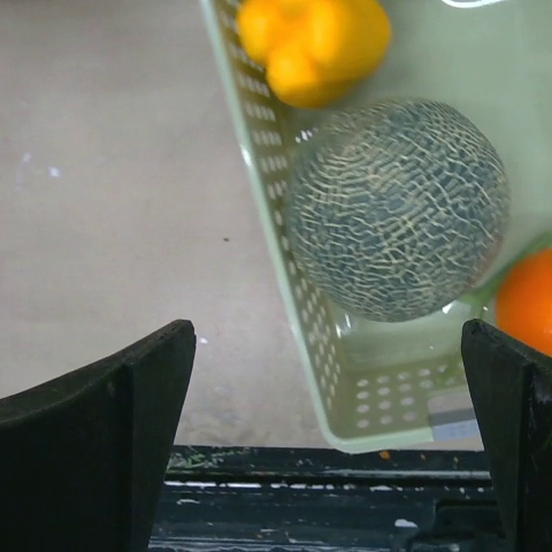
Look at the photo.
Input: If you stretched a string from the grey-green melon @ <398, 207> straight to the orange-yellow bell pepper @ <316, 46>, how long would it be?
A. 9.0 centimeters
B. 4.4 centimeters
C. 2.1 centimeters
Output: A. 9.0 centimeters
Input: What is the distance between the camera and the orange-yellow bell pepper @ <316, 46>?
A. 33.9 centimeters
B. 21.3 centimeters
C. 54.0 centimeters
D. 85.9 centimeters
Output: B. 21.3 centimeters
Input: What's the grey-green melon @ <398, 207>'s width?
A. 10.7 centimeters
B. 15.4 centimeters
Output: A. 10.7 centimeters
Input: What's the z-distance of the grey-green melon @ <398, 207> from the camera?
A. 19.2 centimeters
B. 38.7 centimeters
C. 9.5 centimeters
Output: A. 19.2 centimeters
